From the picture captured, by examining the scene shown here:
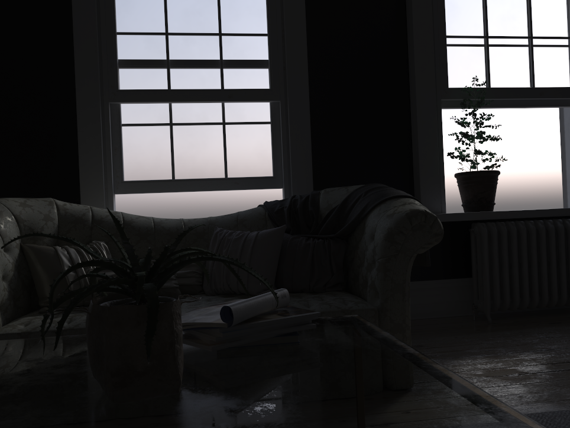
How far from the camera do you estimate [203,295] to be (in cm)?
337

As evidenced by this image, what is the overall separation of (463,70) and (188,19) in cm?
240

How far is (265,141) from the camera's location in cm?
440

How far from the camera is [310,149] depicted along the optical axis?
4.35 meters

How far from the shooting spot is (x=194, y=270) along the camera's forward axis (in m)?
3.46

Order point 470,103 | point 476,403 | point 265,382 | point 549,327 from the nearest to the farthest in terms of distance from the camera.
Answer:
1. point 476,403
2. point 265,382
3. point 549,327
4. point 470,103

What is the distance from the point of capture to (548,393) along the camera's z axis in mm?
2577

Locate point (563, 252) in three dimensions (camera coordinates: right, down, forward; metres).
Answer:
(2.34, 0.32, 4.40)

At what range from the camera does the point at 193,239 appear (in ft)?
12.0

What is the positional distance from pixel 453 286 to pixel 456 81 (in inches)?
70.8

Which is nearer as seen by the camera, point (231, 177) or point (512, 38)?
point (231, 177)

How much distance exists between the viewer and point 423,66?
14.8ft

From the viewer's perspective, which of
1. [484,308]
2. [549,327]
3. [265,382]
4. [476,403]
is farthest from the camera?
[484,308]

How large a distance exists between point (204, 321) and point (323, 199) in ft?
7.86

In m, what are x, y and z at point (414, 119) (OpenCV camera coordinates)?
(1.12, -0.82, 4.55)

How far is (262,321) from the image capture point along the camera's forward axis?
1.41 m

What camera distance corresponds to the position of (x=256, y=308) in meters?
1.41

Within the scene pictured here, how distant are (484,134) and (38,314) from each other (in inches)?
149

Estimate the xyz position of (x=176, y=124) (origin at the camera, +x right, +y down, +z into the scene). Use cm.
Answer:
(-89, -73, 429)

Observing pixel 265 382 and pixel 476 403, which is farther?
pixel 265 382

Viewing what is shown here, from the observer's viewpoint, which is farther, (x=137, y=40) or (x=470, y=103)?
(x=470, y=103)

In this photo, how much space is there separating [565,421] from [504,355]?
1105mm

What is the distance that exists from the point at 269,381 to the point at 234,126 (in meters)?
3.43
